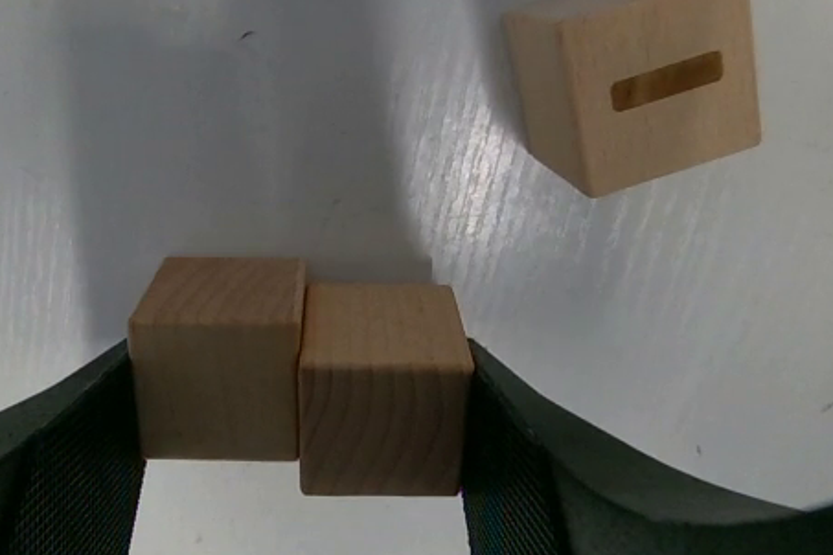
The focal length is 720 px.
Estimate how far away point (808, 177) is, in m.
0.150
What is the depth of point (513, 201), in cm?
14.8
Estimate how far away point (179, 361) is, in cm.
12.2
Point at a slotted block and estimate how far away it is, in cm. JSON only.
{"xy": [214, 339], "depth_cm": 12.1}
